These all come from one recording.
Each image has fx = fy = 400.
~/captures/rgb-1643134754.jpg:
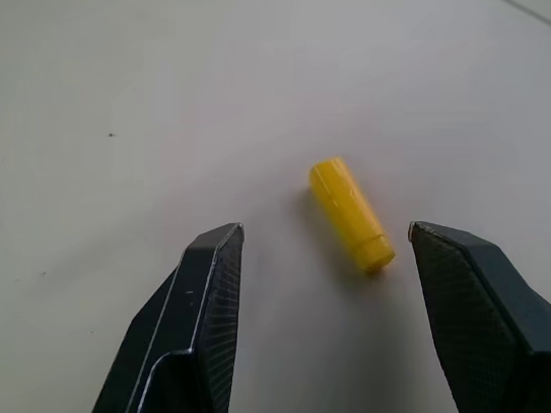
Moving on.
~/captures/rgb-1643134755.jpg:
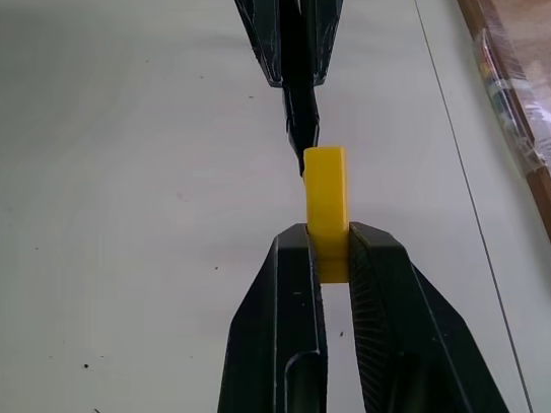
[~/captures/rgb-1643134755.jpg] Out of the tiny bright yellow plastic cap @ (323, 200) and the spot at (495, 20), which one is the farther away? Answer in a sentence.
Checking the tiny bright yellow plastic cap @ (323, 200) against the spot at (495, 20), the farther from the camera turns out to be the spot at (495, 20).
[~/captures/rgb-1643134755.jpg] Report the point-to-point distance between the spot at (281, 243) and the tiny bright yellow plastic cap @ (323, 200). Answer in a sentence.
A straight line from the spot at (281, 243) to the tiny bright yellow plastic cap @ (323, 200) would be 18 mm long.
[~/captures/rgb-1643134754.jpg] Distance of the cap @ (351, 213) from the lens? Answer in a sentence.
From where the picture was taken, the cap @ (351, 213) is about 113 mm away.
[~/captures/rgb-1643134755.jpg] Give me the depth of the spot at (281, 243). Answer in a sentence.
The spot at (281, 243) sits 85 mm from the camera.
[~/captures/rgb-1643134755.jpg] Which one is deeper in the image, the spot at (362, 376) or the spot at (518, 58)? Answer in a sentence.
Of the spot at (518, 58) and the spot at (362, 376), the more distant from the viewpoint is the spot at (518, 58).
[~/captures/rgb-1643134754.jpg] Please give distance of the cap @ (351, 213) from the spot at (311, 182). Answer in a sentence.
A string stretched from the cap @ (351, 213) to the spot at (311, 182) would measure 18 mm.
